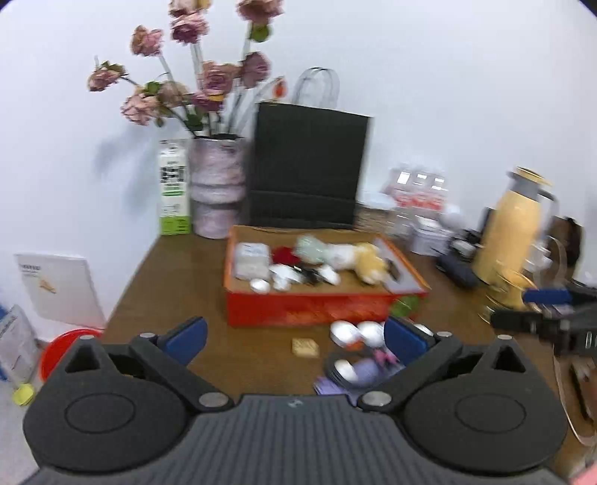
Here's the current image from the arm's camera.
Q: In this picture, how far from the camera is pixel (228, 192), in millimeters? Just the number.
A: 602
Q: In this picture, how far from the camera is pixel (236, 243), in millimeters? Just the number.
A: 559
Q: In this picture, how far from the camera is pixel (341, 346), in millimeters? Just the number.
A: 385
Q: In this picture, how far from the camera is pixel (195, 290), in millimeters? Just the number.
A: 474
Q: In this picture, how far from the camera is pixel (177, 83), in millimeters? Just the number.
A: 480
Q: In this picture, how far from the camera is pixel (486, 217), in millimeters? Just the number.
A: 827
